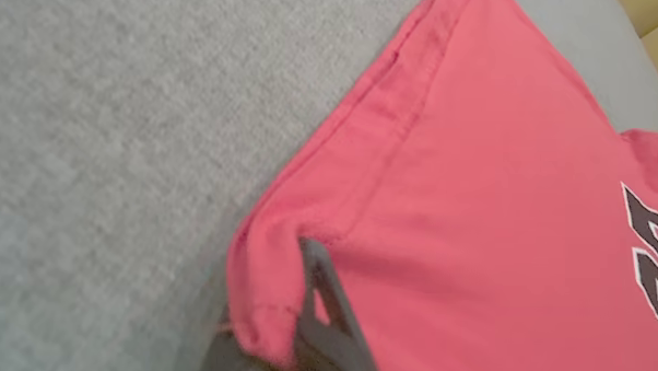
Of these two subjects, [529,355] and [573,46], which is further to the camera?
[573,46]

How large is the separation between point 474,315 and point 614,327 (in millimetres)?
82

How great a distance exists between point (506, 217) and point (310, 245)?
0.313 feet

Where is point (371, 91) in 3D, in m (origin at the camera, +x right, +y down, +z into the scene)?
(0.012, -0.027, 0.158)

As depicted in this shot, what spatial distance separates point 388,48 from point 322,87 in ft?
0.14

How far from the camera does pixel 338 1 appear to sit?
0.18m

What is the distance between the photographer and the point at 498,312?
0.15 metres

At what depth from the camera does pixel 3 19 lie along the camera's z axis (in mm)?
95

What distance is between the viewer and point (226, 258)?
0.10 meters

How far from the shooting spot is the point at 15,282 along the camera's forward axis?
0.08 meters

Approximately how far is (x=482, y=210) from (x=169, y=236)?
4.08 inches

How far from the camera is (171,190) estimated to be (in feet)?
0.34

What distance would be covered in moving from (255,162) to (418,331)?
0.174 ft

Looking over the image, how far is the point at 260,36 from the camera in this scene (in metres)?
0.14

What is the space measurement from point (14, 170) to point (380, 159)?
0.09 metres

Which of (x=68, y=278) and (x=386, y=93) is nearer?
(x=68, y=278)

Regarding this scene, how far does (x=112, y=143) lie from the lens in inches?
3.88

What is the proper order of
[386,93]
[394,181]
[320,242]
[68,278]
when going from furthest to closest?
[386,93] → [394,181] → [320,242] → [68,278]

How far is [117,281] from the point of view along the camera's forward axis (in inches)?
3.49

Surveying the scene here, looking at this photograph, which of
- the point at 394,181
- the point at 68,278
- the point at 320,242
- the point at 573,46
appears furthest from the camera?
the point at 573,46

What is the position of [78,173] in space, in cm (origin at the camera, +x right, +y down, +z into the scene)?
(-4.4, -0.2, 9.2)

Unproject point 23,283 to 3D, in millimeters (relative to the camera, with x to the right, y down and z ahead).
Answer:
(-48, 15, 79)

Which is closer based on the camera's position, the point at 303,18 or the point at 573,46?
the point at 303,18
